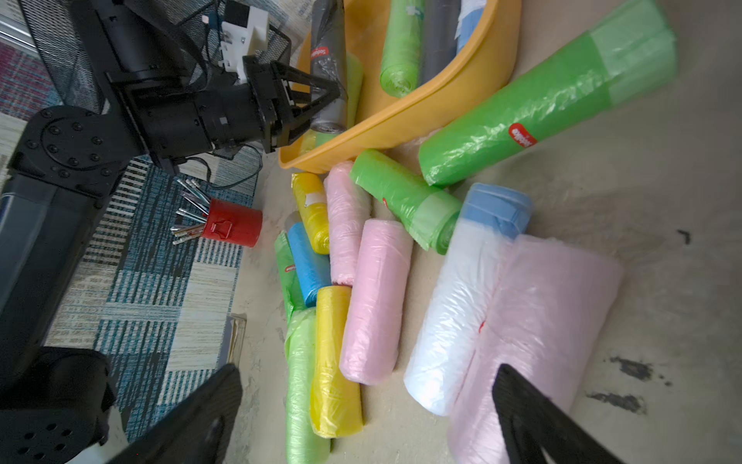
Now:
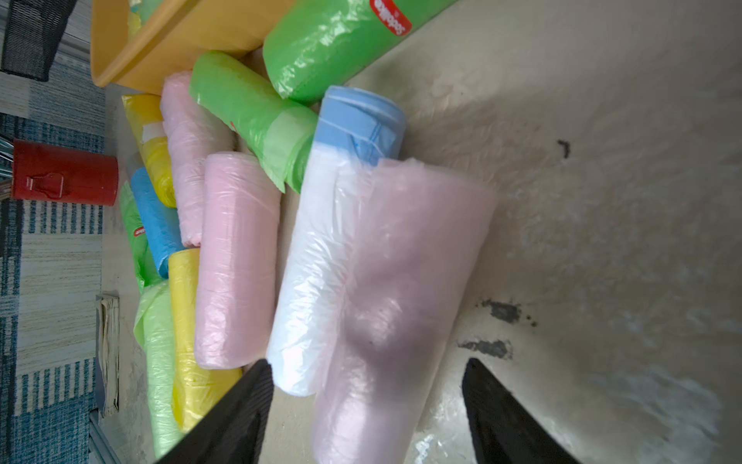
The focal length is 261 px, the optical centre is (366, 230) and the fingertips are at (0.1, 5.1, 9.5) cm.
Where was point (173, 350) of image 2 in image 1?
[312, 364]
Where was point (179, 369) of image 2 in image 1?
[320, 380]
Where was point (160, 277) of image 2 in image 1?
[304, 305]
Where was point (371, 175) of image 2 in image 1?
[511, 245]
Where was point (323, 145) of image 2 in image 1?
[471, 222]
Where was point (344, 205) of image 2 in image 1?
[487, 265]
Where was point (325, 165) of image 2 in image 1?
[473, 235]
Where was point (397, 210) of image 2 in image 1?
[540, 272]
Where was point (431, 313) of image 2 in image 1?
[569, 354]
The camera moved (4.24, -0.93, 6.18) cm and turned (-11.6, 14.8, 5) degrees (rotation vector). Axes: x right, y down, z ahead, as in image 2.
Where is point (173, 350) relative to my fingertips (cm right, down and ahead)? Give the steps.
Match in image 1: (312, 364)
Lens distortion: small
Corrected for the turn = (312, 364) rotated by (11.6, -14.8, -5) degrees = (254, 318)
Parallax in x = 254 − 173 = 81 px
Pixels from centre = 254 − 366 = -112 px
Depth = (focal length × move right − pixels from centre × move ahead) / parallax = (261 × 4.24 − (-112) × 6.18) / 81 = (1106.64 − (-692.16)) / 81 = 1798.8 / 81 = 22.2 cm
Right of the camera ≈ -16.4 cm
Down from the camera ≈ 9.6 cm
Offset = (right, down, depth) − fingertips = (-16.4, 9.6, 22.2) − (0.1, 5.1, 9.5) = (-16.5, 4.5, 12.7) cm
Between the fingers? no
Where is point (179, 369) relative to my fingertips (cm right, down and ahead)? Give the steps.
Match in image 1: (320, 380)
Lens distortion: small
Corrected for the turn = (320, 380) rotated by (11.6, -14.8, -5) degrees = (265, 330)
Parallax in x = 265 − 179 = 86 px
Pixels from centre = 265 − 366 = -101 px
Depth = (focal length × move right − pixels from centre × move ahead) / parallax = (261 × 4.24 − (-101) × 6.18) / 86 = (1106.64 − (-624.18)) / 86 = 1730.82 / 86 = 20.1 cm
Right of the camera ≈ -14.4 cm
Down from the camera ≈ 10.0 cm
Offset = (right, down, depth) − fingertips = (-14.4, 10.0, 20.1) − (0.1, 5.1, 9.5) = (-14.5, 4.9, 10.6) cm
Between the fingers? no
